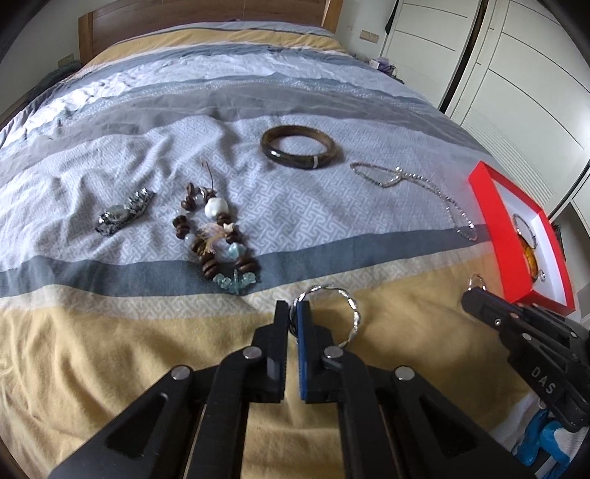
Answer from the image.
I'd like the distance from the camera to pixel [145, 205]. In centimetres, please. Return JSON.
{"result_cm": 15.0}
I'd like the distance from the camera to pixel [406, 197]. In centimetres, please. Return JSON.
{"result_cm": 19.8}
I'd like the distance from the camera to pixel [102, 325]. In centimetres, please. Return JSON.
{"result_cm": 8.5}
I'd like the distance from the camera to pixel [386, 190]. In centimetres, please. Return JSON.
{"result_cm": 19.7}
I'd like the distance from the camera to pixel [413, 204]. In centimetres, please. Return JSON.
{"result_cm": 19.4}
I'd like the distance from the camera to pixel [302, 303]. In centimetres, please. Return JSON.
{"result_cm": 11.2}
